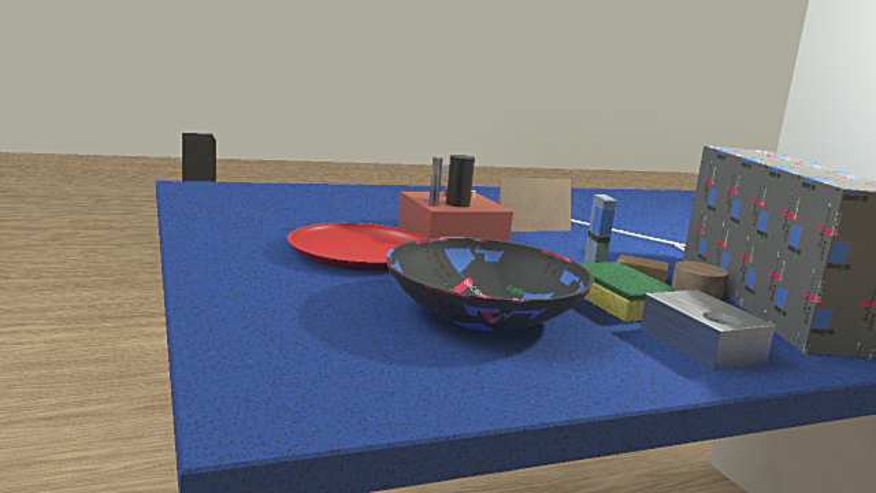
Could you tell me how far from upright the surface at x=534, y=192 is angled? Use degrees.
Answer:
14°.
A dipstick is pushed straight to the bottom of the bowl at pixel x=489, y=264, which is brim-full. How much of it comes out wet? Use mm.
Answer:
41 mm.
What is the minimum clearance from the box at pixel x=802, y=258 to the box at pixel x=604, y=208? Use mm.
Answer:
125 mm.
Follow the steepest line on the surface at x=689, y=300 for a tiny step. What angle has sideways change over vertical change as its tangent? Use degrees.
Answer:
90°.
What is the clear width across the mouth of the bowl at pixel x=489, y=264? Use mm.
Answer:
166 mm.
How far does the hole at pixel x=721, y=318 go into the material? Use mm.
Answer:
6 mm.
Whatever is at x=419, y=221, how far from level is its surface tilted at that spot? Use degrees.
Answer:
90°.
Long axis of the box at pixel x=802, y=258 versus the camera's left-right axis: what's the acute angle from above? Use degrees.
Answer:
87°.
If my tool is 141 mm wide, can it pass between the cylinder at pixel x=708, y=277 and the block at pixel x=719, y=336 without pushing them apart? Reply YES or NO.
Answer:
NO.
